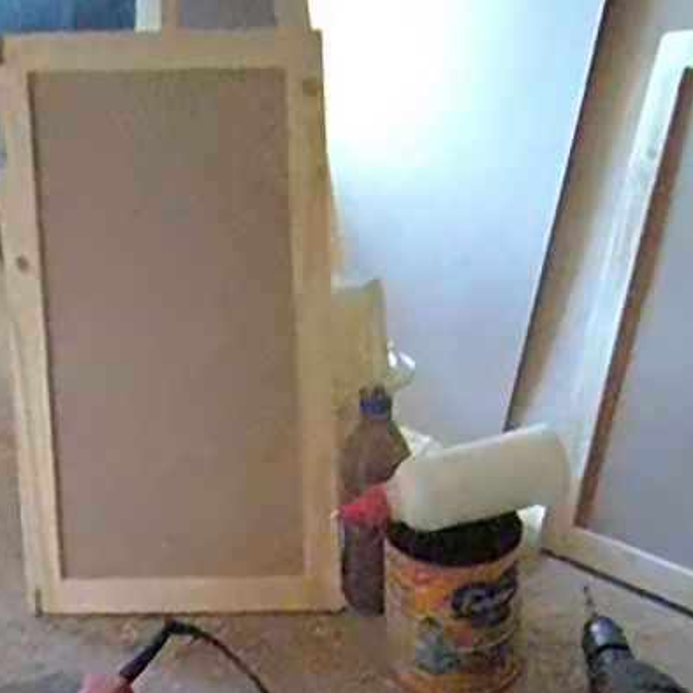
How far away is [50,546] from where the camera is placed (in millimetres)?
1037

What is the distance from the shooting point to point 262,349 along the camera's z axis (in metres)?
1.02

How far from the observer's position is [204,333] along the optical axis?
1.03 metres

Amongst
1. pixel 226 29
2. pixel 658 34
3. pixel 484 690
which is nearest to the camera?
pixel 484 690

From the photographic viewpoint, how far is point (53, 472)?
1.04 m

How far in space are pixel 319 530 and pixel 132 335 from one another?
279mm

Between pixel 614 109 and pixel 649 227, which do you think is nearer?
pixel 649 227

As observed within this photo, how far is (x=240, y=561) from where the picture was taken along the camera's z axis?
1.04 meters

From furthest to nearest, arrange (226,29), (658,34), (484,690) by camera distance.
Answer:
(658,34)
(226,29)
(484,690)

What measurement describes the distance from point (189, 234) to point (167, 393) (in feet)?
0.54

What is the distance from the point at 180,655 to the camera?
940mm

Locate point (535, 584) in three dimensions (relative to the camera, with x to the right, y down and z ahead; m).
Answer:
(0.218, 0.275, 1.139)

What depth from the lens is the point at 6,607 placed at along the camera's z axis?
1056 mm

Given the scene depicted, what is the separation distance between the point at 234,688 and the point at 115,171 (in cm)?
51.4

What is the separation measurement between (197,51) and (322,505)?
1.544 feet

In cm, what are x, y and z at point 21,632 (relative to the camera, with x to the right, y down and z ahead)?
(-33.1, 29.1, 102.2)

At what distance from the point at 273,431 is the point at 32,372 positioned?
0.845 ft

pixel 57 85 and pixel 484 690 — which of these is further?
pixel 57 85

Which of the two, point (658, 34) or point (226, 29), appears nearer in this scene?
point (226, 29)

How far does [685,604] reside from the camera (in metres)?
1.02

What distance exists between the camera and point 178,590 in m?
1.04

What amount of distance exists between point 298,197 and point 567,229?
1.428ft

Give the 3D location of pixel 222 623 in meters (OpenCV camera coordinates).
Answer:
(-0.128, 0.286, 1.030)
